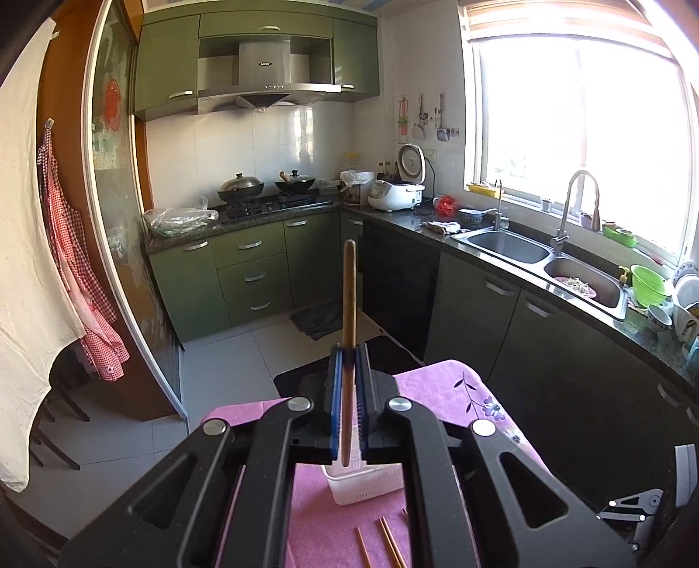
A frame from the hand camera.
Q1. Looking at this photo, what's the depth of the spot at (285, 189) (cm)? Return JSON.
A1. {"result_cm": 178.6}

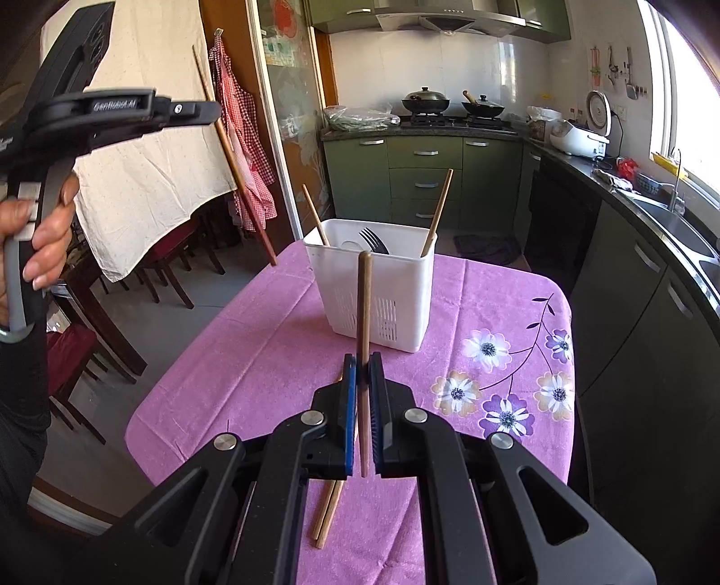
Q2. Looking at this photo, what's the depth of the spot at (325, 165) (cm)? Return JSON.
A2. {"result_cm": 173.4}

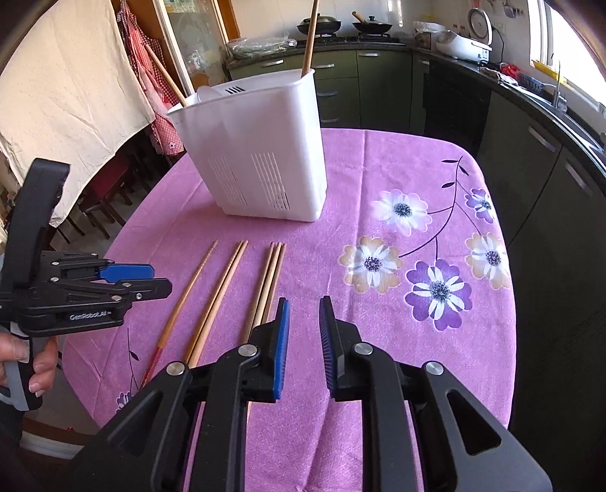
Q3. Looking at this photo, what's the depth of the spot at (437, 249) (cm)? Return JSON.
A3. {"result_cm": 21.7}

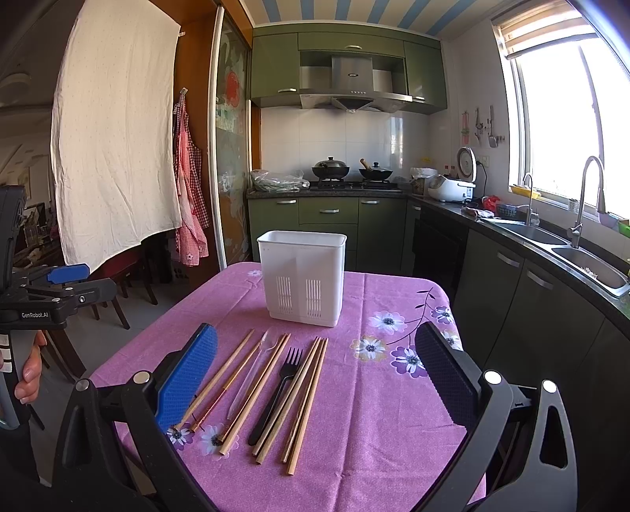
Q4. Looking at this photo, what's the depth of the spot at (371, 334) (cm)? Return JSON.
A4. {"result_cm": 40.5}

